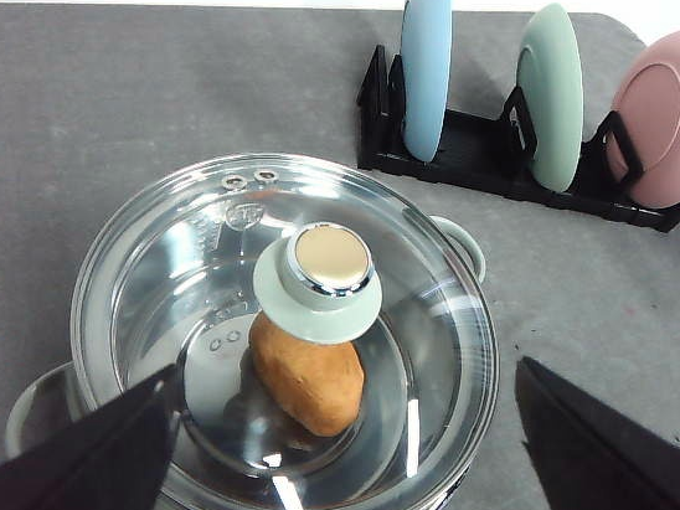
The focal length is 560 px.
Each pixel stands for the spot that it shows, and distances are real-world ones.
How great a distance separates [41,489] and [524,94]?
2.156 feet

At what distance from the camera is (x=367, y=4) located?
83.5 cm

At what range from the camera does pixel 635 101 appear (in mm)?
657

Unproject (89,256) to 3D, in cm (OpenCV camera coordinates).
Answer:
(-13.6, 0.1, 31.3)

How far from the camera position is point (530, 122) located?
2.061 ft

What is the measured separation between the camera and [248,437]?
0.386 m

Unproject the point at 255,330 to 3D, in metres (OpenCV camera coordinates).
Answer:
(-0.056, 0.050, 0.374)

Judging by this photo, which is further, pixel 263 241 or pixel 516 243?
pixel 516 243

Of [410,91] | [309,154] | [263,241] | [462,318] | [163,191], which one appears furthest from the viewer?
[309,154]

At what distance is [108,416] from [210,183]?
0.911 feet

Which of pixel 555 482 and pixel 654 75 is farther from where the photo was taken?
pixel 654 75

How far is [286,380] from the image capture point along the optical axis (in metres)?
0.360

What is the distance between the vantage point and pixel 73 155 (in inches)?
21.01

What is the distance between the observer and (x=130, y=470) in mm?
101

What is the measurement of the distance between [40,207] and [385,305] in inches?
12.01

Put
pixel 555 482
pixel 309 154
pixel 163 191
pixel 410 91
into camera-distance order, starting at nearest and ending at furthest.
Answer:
pixel 555 482, pixel 163 191, pixel 410 91, pixel 309 154

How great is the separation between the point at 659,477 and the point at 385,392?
0.356m

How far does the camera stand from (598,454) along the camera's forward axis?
0.091 metres

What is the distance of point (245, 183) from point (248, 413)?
0.520 ft

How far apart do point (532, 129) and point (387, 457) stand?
40.3cm

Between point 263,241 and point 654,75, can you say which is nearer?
point 263,241

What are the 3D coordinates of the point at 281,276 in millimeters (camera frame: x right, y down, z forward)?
(-30, 11, 292)

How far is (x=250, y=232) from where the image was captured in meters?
0.400
